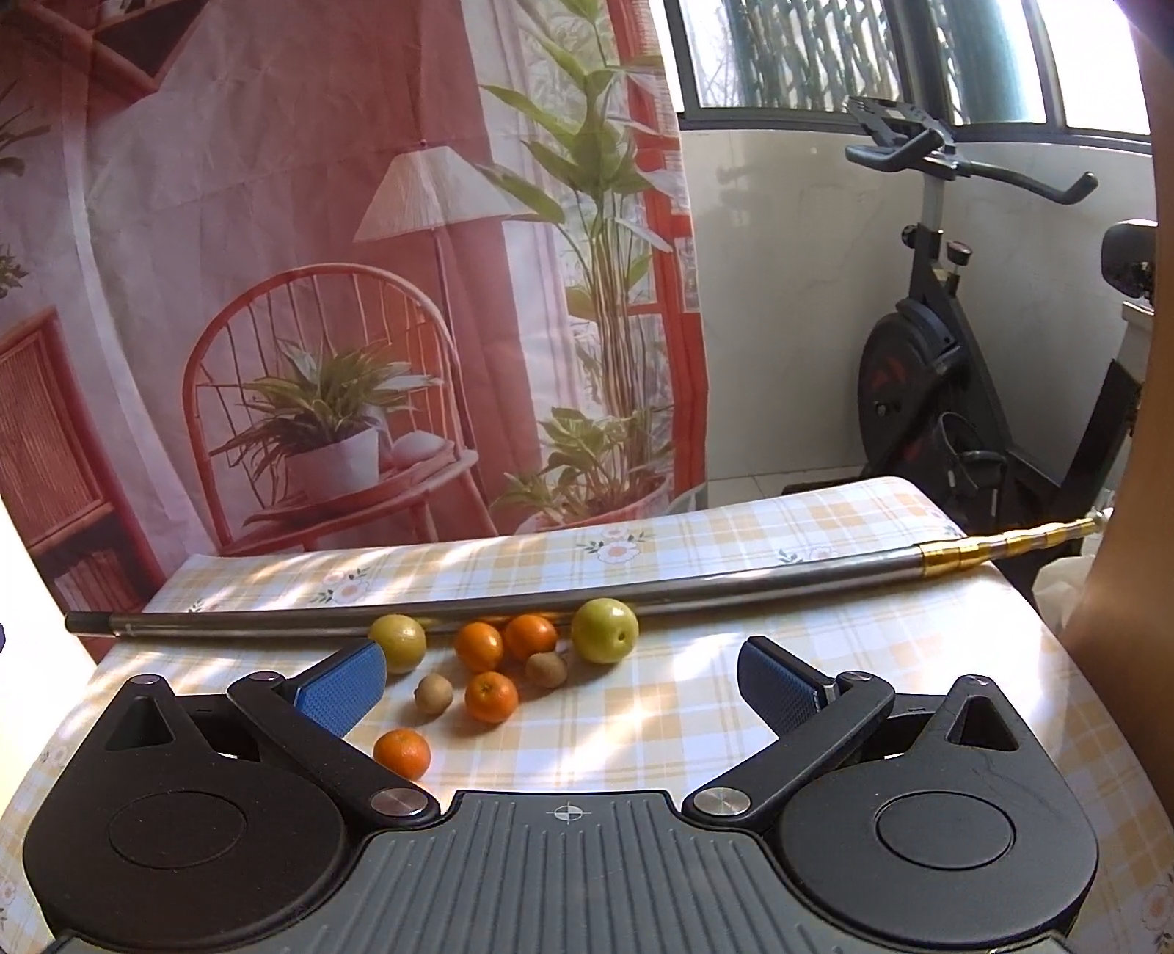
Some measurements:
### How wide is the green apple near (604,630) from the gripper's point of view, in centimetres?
4.8 centimetres

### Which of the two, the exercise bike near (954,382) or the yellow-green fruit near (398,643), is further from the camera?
The exercise bike, by depth.

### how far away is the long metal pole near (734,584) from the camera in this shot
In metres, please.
Estimated at 0.406 metres.

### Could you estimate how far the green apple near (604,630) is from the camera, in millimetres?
Roughly 374 millimetres from the viewpoint.

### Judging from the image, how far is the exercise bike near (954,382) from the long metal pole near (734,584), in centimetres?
Straight line: 84.2 centimetres.

